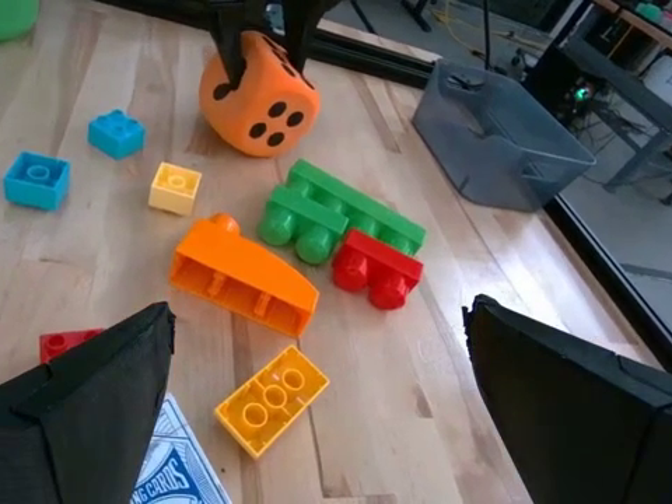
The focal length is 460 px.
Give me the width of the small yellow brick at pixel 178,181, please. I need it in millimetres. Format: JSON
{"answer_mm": 33}
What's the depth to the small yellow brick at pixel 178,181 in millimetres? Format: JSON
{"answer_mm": 344}
